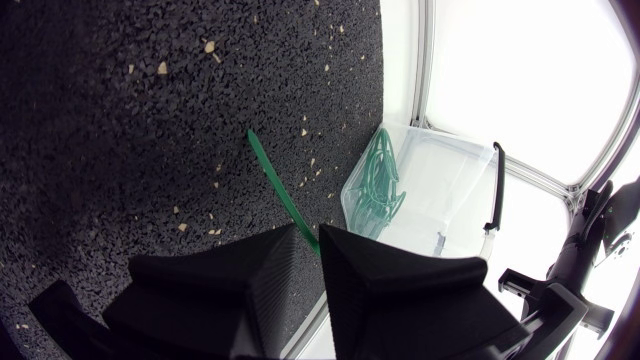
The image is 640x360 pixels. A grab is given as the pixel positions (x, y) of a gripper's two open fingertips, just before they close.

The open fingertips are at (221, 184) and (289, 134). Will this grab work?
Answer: Yes

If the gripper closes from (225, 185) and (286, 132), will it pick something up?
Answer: Yes

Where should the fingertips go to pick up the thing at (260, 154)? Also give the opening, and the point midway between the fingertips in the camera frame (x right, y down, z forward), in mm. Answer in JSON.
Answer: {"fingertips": [[229, 179], [284, 138]], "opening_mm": 43, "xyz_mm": [-28, -6, 121]}

